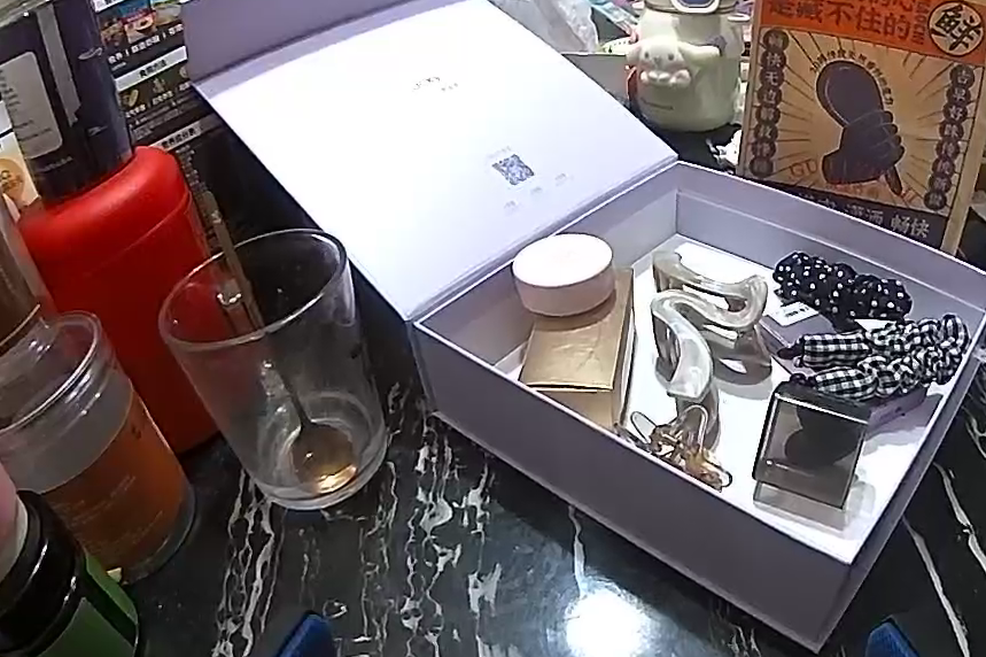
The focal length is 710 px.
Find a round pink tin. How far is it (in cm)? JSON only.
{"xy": [560, 276], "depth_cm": 33.3}
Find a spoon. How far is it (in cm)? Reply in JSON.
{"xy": [321, 453], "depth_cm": 29.2}
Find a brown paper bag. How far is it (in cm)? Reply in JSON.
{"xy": [874, 78], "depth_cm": 35.8}
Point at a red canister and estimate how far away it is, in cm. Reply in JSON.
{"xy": [122, 285], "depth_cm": 27.2}
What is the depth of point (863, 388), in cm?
31.0
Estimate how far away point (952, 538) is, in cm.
28.9
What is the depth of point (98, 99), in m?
0.24
